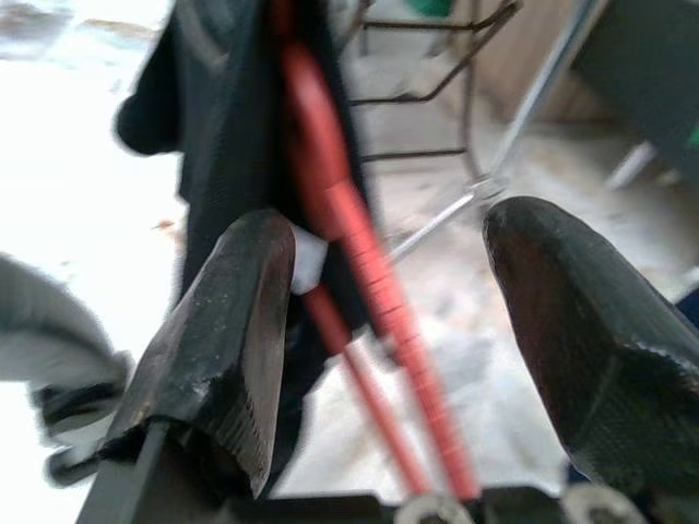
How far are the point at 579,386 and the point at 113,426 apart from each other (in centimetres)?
7.1

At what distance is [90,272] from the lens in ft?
3.173

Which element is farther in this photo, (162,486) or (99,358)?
(99,358)

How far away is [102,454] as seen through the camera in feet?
0.213

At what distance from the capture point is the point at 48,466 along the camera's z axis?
0.720 meters

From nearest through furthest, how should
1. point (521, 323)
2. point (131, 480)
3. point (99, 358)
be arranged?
point (131, 480), point (521, 323), point (99, 358)

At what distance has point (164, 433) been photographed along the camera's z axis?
6.2 cm

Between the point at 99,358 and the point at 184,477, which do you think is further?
the point at 99,358

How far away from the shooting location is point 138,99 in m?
0.371

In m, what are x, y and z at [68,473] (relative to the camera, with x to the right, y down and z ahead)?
(-0.473, 0.367, 0.723)

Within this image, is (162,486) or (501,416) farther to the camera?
(501,416)

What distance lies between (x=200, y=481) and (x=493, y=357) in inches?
39.67

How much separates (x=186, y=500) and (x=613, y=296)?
7.0 cm

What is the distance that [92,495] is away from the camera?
60mm

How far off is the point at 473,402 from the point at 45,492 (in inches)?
31.15

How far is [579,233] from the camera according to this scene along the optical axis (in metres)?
0.074

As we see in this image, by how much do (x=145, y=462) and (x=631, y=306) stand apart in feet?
0.232

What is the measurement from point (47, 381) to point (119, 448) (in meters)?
0.449

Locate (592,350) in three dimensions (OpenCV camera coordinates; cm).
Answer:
(3.4, 1.4, 6.2)

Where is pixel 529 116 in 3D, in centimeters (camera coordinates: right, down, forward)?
(32.0, -24.8, 79.1)

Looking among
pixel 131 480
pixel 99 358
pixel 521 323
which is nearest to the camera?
pixel 131 480

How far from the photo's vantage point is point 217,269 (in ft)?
0.226

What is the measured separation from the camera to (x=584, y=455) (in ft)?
0.222
